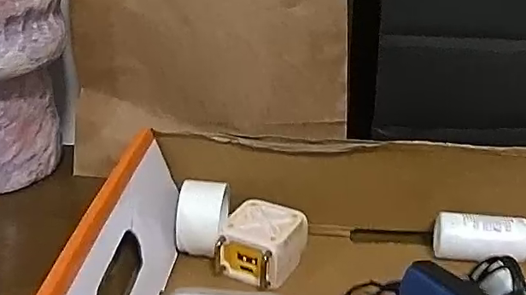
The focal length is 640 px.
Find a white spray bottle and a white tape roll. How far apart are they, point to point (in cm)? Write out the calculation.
White spray bottle: pixel (502, 233), depth ≈ 35.6 cm
White tape roll: pixel (201, 211), depth ≈ 37.3 cm
Difference in the image plane ≈ 18.6 cm
Depth difference = 37.3 − 35.6 = 1.7 cm
Distance = √(difference in the image plane² + depth difference²) = √(18.6² + 1.7²) = 18.7 cm
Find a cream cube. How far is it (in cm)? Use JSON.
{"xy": [260, 250], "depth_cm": 35.1}
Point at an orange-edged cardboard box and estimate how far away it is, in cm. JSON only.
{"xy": [75, 267], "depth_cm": 27.4}
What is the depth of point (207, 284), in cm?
36.5
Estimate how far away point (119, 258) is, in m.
0.317
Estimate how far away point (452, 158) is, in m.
0.376
